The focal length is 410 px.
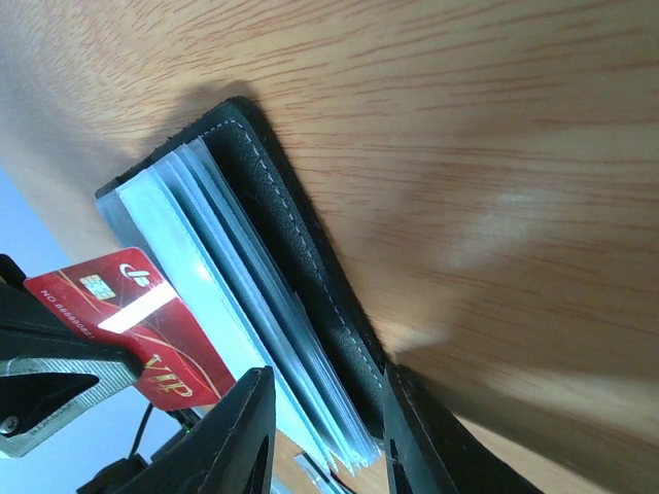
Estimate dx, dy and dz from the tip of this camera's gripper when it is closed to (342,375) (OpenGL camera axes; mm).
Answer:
(3, 0, -9)

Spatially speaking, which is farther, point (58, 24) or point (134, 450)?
point (134, 450)

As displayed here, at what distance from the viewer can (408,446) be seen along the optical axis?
74 millimetres

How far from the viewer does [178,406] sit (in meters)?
0.180

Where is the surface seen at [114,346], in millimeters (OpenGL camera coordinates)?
(-83, -40, -158)

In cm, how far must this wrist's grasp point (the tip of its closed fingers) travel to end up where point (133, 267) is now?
8.2

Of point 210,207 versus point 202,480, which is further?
point 210,207

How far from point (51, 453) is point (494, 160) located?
86.7 centimetres

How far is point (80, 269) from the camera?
13.6cm

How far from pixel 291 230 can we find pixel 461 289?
35 mm

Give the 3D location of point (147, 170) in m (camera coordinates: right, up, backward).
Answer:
(-0.037, 0.015, -0.084)

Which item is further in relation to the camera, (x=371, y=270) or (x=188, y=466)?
(x=371, y=270)

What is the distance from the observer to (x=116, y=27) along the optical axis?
97 mm

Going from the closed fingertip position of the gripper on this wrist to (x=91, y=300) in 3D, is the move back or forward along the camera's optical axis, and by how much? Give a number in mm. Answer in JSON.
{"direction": "forward", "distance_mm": 49}

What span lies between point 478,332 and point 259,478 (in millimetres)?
55

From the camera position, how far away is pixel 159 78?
9.6 centimetres

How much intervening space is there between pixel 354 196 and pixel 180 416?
0.559m

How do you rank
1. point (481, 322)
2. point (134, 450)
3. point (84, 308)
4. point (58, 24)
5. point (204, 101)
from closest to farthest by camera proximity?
point (481, 322)
point (204, 101)
point (58, 24)
point (84, 308)
point (134, 450)

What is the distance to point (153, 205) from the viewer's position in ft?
0.298

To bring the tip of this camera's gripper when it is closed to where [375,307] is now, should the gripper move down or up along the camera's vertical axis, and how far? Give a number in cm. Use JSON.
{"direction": "up", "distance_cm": 2.0}

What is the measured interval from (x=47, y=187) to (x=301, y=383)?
328 millimetres

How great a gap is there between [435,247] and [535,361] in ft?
0.078

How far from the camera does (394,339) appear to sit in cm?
8.9

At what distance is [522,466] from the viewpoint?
8.2cm

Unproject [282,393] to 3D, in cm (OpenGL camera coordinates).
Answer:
(-1.1, -3.9, -10.6)

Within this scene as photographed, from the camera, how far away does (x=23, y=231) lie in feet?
1.941

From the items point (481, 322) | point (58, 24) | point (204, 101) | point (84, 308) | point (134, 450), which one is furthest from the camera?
point (134, 450)
